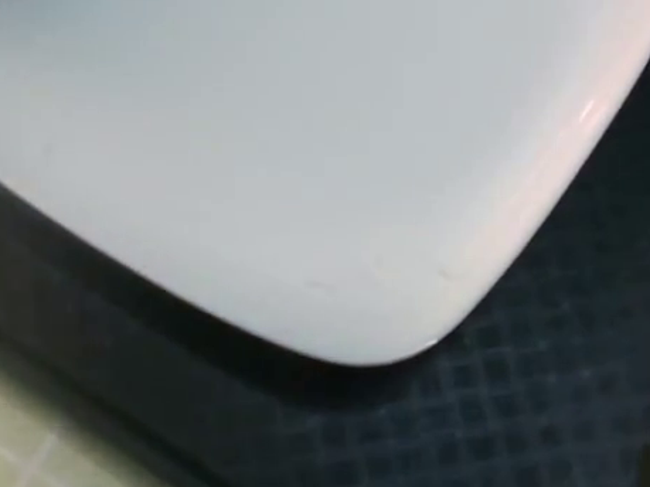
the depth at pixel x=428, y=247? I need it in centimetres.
39
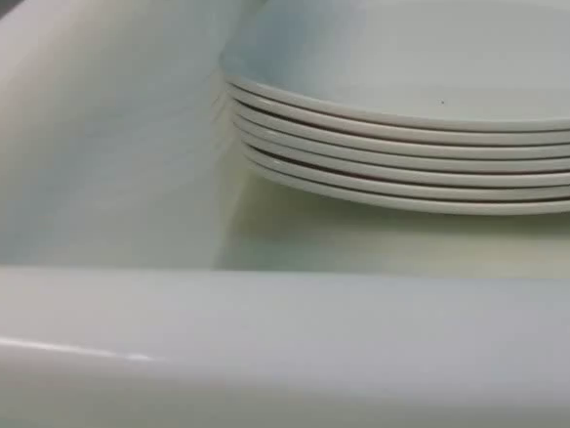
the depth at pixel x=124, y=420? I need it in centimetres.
15
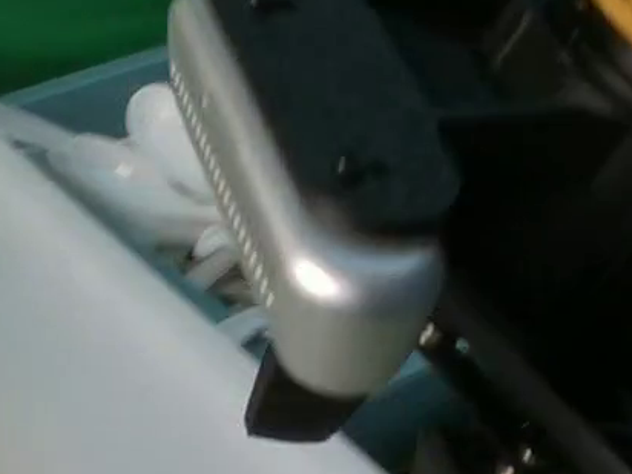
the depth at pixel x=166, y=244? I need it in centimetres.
69
